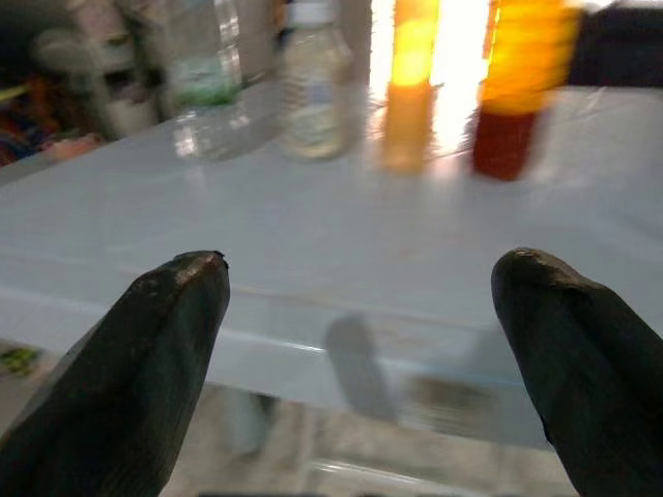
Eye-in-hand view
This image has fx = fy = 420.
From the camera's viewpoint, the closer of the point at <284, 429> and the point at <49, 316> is the point at <49, 316>.
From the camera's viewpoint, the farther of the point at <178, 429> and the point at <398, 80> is the point at <398, 80>.
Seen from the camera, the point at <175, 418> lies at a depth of 7.0 cm.
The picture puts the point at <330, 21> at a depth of 33.9 cm.
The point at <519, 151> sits 33.6 cm from the camera.
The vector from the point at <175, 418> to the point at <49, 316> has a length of 20.0 cm.
